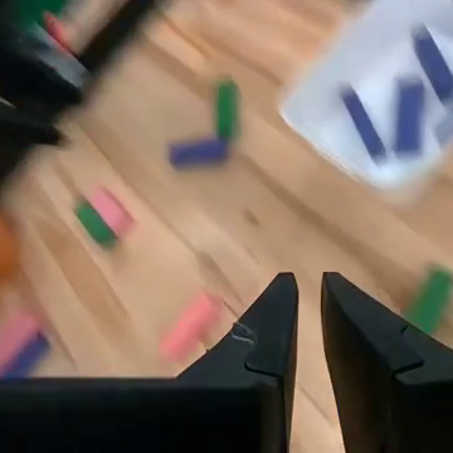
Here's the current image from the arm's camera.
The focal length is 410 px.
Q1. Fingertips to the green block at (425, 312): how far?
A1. 254 mm

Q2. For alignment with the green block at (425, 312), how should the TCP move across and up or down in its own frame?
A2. 110 mm to the right, 128 mm down

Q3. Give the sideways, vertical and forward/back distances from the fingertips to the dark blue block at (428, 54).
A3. 137 mm to the right, 71 mm up, 335 mm forward

